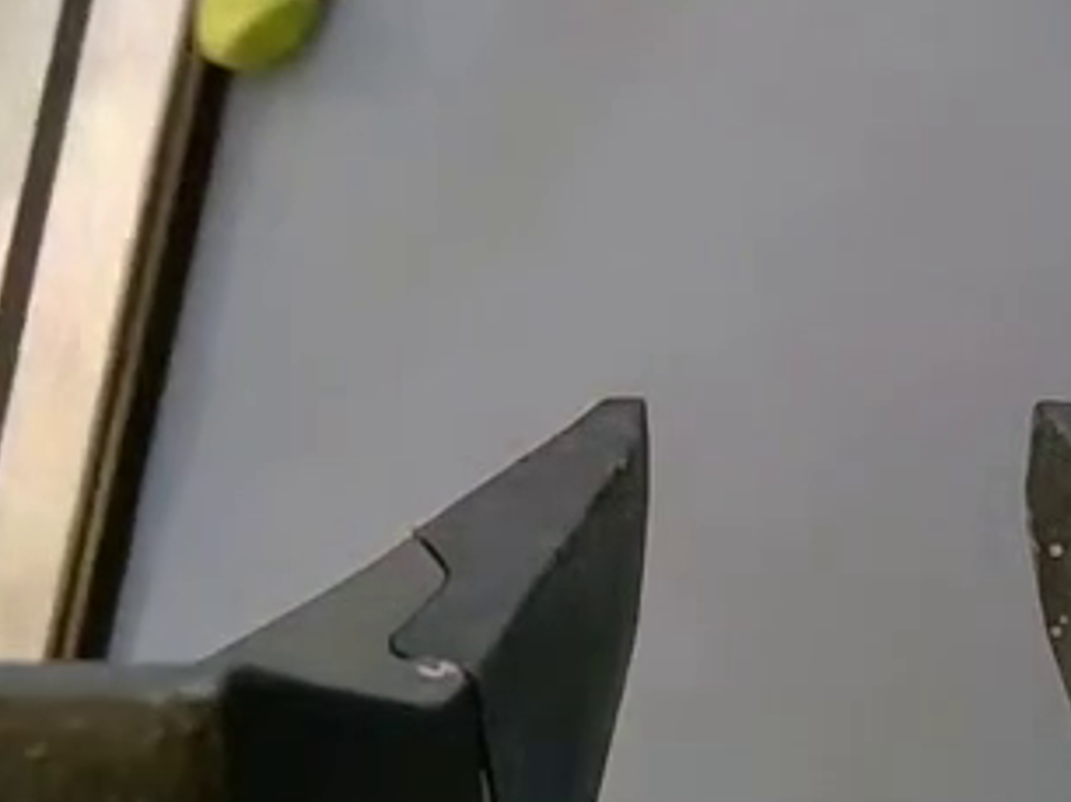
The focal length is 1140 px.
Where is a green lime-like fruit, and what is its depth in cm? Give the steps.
Pixel: (257, 12)
Edge pixels: (197, 15), (316, 15)
Size in pixels = 316 - 197 = 119 px
Actual size: about 4.9 cm
Distance = focal length * actual size / size in pixels = 1140 * 4.9 / 119 = 46.9 cm
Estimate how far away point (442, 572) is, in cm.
7.3
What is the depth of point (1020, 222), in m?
0.39
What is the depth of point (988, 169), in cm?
39.9
